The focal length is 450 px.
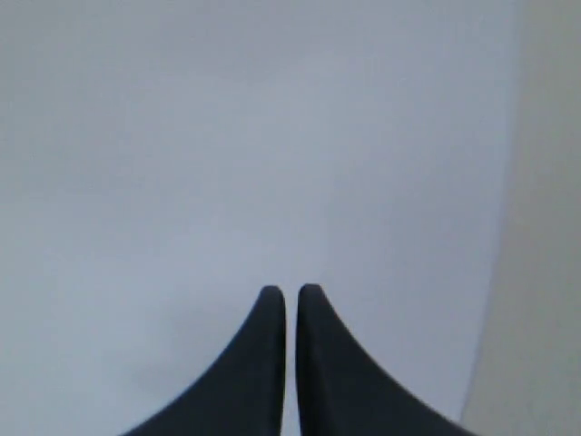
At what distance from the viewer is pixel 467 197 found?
0.46 meters

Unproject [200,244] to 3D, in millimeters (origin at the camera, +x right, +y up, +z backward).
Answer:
(-83, -42, -415)

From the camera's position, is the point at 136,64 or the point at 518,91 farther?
the point at 518,91

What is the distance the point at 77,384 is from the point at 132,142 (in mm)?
224

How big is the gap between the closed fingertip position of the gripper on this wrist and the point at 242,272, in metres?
0.31

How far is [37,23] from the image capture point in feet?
1.22

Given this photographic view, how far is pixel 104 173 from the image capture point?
0.39 m

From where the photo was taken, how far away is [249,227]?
41.9 centimetres

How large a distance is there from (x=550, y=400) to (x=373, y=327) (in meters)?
0.17

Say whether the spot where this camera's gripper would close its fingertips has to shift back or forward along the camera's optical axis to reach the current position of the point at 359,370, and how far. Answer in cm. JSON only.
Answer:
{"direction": "back", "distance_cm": 4.1}

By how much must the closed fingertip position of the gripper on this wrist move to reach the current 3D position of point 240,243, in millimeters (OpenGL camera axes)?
(-46, -10, -300)

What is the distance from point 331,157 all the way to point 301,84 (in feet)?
0.24

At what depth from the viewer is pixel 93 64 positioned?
1.242 feet

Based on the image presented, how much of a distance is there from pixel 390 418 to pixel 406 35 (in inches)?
15.94

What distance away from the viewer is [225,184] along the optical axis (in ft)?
1.34

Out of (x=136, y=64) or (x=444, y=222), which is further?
(x=444, y=222)

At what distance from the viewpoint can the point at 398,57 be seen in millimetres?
416

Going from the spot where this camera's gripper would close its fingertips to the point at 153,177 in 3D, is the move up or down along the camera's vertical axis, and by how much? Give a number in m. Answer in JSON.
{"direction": "up", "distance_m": 0.051}

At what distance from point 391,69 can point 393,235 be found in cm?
16.0

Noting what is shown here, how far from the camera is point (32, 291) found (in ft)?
1.28

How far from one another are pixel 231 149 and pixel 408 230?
19.3 centimetres

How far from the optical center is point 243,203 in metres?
0.41

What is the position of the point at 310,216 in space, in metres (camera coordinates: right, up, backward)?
(0.021, -0.017, -0.427)

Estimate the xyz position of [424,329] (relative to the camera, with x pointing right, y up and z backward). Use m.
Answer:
(0.142, -0.136, -0.472)
